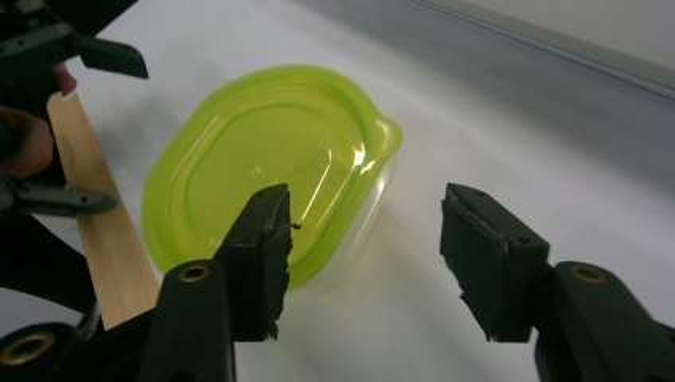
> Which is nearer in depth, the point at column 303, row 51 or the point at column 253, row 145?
the point at column 253, row 145
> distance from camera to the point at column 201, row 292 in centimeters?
approx. 6.2 cm
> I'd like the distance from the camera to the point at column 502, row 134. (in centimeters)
approx. 17.6 cm
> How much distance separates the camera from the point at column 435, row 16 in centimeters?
approx. 22.8 cm
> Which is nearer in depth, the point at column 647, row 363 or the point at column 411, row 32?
the point at column 647, row 363
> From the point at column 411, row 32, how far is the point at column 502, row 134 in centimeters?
approx. 10.0 cm
